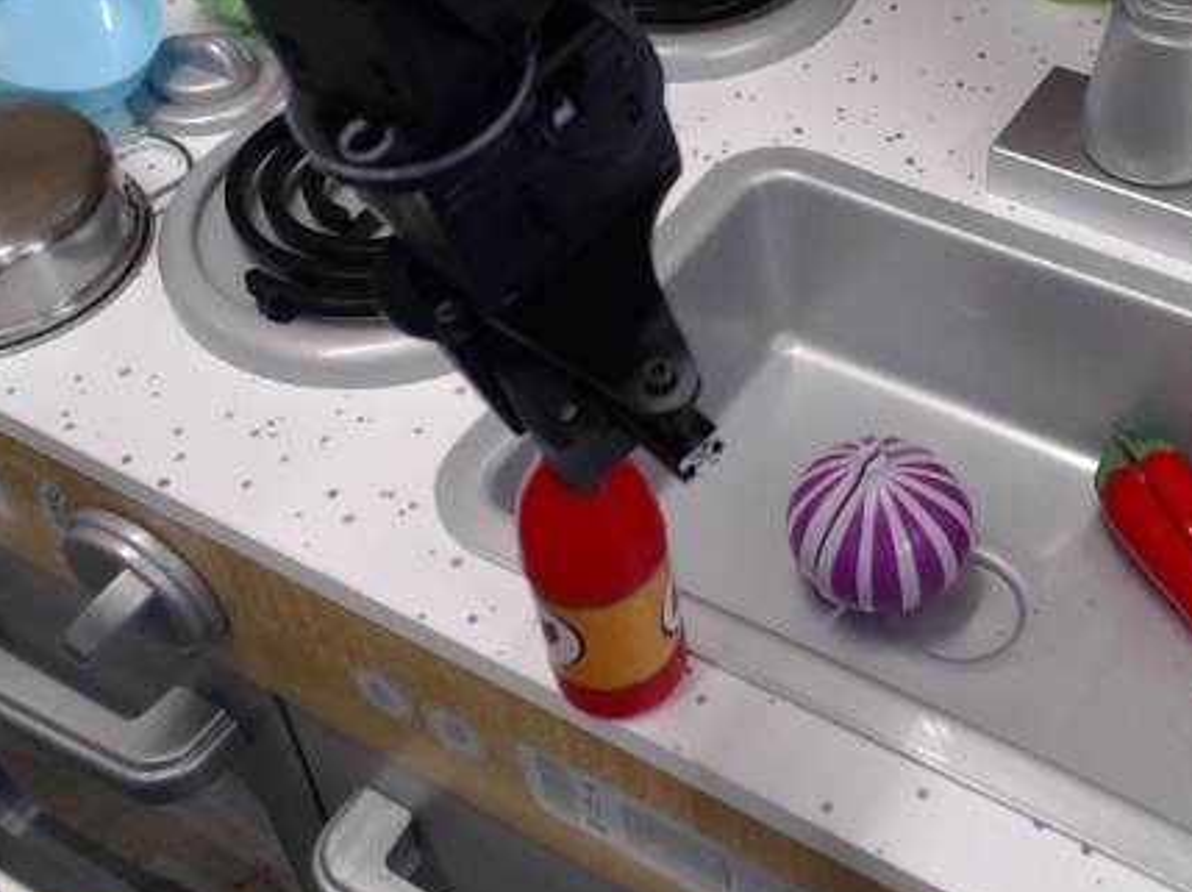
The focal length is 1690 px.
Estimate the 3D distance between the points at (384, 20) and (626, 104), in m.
0.059
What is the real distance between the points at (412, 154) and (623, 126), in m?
0.044
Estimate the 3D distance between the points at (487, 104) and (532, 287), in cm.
4.6
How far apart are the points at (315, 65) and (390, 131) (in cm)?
1.5
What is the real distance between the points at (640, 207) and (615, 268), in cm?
1.3
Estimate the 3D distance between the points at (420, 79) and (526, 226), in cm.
4.5
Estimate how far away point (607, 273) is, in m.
0.294
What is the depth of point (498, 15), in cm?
24.1
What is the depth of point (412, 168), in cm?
25.3
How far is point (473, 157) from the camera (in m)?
0.256
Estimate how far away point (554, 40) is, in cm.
26.5
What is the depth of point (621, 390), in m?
0.282
